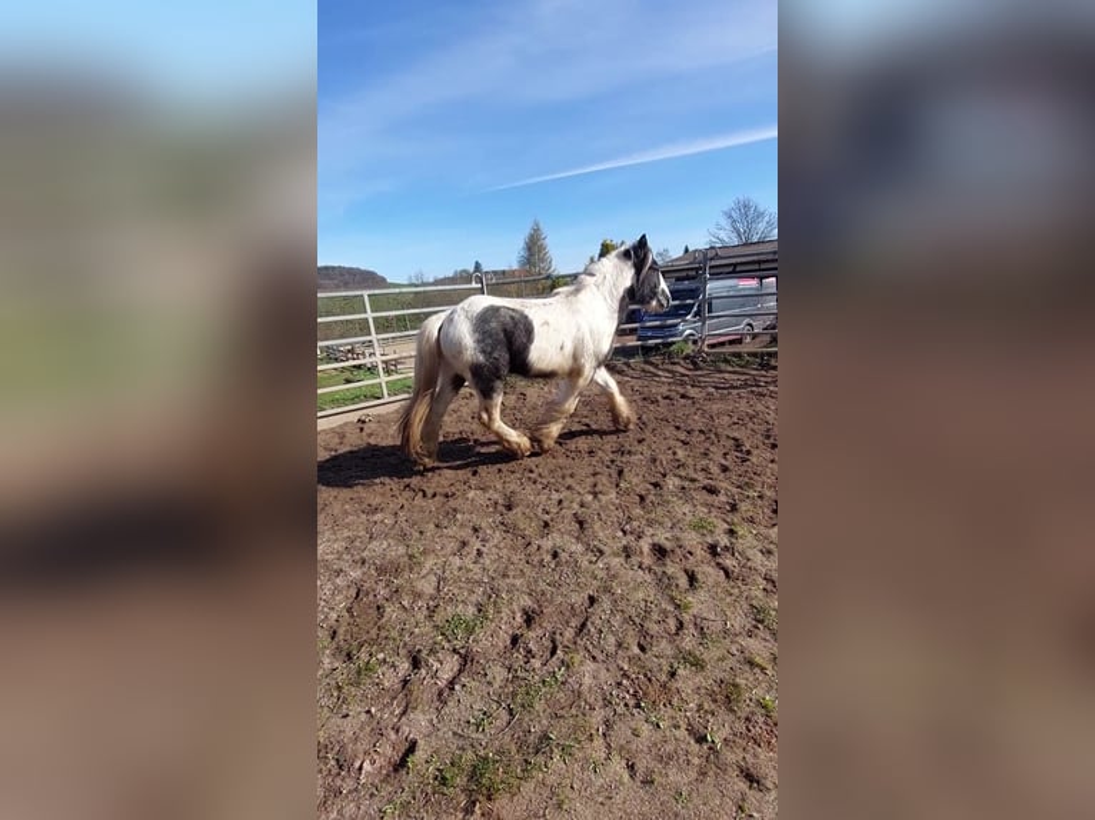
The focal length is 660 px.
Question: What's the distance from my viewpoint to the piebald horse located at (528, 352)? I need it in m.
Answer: 4.13

